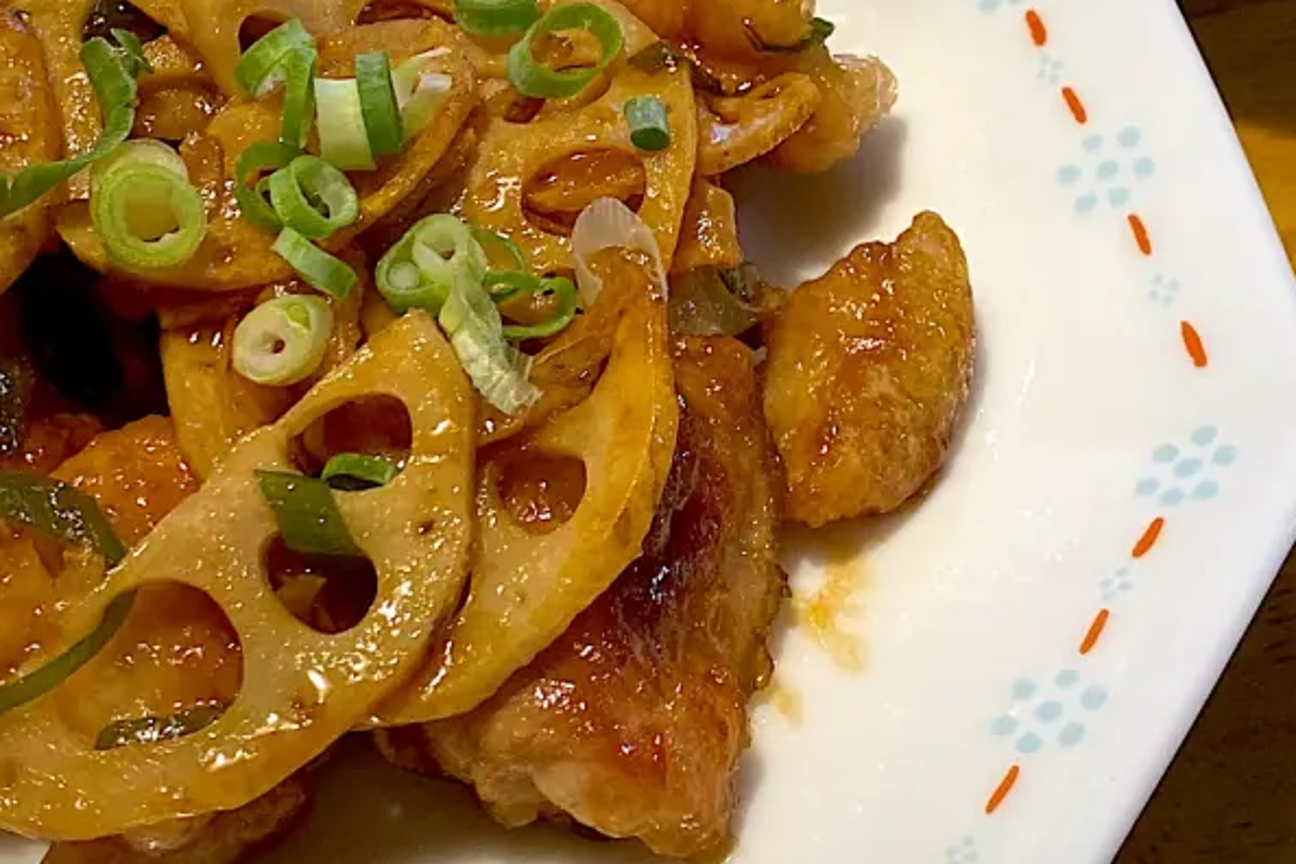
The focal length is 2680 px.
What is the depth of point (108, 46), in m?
0.305
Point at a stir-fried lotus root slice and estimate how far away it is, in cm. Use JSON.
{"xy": [265, 629], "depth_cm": 26.7}
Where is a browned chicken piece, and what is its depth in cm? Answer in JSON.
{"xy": [653, 649], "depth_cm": 27.6}
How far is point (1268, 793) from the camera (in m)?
0.304
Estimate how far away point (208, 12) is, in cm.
30.3
